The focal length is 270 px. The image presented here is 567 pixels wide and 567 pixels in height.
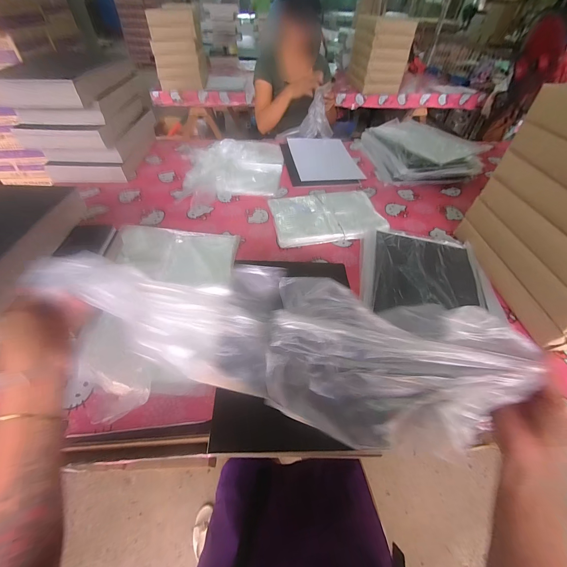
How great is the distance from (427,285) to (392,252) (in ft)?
0.420

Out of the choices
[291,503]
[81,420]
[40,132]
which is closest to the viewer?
[81,420]

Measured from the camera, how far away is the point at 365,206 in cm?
86.3

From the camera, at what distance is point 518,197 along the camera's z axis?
0.611 m

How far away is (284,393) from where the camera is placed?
33.6 cm

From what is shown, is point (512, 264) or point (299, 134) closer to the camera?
point (512, 264)

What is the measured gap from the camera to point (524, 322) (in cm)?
59.3

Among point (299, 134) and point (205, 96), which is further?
point (205, 96)

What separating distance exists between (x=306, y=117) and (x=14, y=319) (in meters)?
1.315

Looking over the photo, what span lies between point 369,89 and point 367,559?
247.8 centimetres

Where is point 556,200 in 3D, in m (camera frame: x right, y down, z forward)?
(0.538, -0.164, 0.533)

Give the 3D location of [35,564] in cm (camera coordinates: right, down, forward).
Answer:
(-23.4, 26.5, 25.4)

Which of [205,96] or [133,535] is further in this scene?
[205,96]

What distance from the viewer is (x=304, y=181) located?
1013 mm

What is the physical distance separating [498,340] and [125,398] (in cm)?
54.2

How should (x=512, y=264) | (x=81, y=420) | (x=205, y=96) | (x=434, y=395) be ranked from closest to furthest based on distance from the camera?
(x=434, y=395), (x=81, y=420), (x=512, y=264), (x=205, y=96)

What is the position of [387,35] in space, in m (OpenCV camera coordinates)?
(0.666, -1.592, 1.732)

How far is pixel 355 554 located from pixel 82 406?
1.703 ft

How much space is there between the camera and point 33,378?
281 mm

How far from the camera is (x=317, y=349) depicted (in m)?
0.344

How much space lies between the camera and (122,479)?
3.592 feet

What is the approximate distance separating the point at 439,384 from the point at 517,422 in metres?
0.085

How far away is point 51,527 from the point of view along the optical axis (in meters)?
0.274
